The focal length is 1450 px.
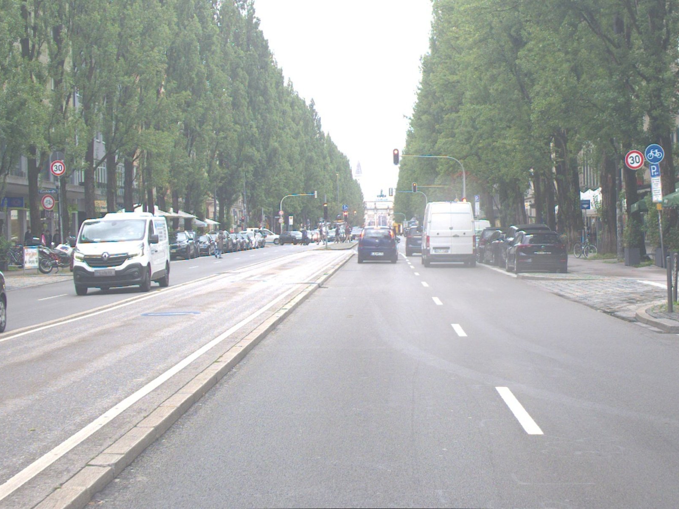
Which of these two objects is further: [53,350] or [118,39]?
[118,39]

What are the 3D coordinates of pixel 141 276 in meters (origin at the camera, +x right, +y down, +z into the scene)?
(-4.95, 0.55, 36.56)

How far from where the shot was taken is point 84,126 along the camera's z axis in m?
71.6

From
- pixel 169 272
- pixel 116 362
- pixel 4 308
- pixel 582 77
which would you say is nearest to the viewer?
pixel 116 362

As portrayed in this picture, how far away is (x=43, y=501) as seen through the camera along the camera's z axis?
7555mm

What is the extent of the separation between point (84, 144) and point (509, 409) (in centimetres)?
6007

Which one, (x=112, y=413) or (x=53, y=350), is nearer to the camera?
(x=112, y=413)

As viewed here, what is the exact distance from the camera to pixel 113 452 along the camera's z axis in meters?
9.30

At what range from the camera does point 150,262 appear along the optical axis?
3674cm

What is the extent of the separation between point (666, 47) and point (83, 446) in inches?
1600

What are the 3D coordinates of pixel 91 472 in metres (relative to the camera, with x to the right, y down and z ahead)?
(-1.45, 1.27, 8.56)

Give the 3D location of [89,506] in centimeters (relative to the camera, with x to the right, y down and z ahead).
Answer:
(-132, 132, 770)

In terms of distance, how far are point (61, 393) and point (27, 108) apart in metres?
45.0

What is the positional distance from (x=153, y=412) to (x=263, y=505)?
346 centimetres

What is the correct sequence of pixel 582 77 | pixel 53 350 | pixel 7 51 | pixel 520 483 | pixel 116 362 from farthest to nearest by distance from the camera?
pixel 7 51 → pixel 582 77 → pixel 53 350 → pixel 116 362 → pixel 520 483

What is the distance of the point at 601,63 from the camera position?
50.3 m

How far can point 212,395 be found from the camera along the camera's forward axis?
12974 mm

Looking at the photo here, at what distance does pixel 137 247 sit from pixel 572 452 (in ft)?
90.6

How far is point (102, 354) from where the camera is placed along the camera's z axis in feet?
53.4

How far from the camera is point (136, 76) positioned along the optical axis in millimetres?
77108

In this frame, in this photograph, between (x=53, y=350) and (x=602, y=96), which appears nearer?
(x=53, y=350)

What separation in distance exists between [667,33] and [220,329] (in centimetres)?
3100

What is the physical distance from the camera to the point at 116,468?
8.74 metres
